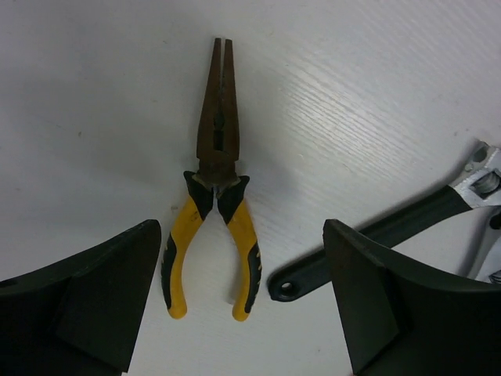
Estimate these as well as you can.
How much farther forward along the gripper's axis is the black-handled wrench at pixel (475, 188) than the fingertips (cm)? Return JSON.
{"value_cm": 3.1}
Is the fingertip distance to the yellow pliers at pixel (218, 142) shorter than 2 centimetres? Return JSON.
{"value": false}
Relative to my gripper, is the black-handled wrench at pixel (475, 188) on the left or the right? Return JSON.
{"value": "right"}
